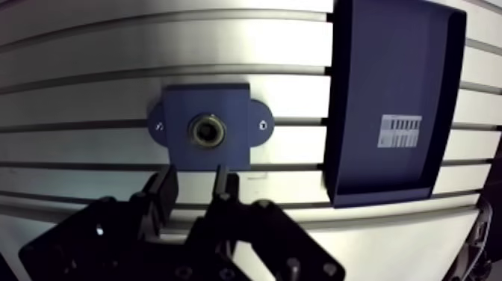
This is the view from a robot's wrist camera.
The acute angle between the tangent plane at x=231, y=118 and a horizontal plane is 2 degrees.
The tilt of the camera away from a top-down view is 24 degrees.
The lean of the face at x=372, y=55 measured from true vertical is 89 degrees.
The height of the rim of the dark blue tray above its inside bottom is 2.4 cm.
